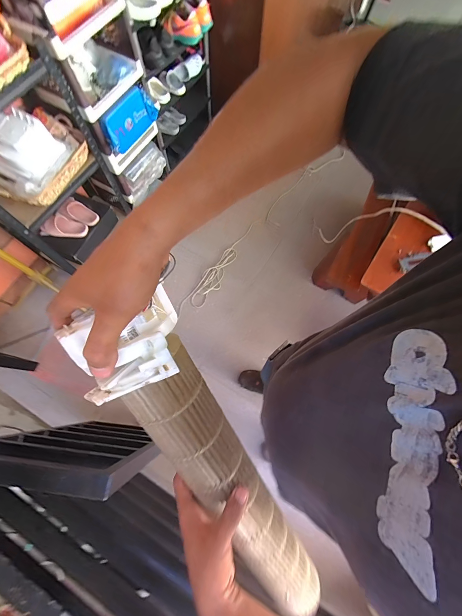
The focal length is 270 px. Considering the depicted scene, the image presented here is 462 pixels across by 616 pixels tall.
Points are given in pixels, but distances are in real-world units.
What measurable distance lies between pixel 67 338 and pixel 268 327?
53.25 inches

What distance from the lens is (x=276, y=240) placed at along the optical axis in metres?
1.62

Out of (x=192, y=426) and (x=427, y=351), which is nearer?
(x=427, y=351)

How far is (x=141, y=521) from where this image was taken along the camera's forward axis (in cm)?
92.8

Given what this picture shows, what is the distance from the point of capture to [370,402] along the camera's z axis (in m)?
0.26

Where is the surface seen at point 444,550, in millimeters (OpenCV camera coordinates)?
(139, 158, 173)

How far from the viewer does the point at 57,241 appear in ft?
4.57

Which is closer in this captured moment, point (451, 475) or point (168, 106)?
point (451, 475)

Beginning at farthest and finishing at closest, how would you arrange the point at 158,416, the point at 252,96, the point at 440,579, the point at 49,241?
the point at 49,241 → the point at 158,416 → the point at 252,96 → the point at 440,579

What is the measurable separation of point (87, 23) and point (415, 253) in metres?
1.42

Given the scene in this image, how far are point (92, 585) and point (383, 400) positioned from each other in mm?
820

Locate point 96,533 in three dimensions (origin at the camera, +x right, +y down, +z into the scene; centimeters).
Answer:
(-40.0, 66.7, 79.0)

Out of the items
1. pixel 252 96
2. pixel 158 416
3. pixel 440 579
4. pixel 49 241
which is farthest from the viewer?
pixel 49 241

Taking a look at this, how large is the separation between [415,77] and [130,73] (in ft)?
4.18

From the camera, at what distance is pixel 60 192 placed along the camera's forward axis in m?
1.07

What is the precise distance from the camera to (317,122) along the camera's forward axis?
25.9cm

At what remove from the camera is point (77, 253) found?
138.9 cm

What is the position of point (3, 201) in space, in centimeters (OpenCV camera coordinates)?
(-84.7, -39.5, 99.1)

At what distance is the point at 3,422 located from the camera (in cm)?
146.6

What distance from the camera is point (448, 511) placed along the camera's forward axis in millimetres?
178

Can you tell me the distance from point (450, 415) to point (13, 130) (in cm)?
140.5

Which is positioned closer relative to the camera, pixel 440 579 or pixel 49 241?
pixel 440 579

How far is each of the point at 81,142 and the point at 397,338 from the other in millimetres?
1353
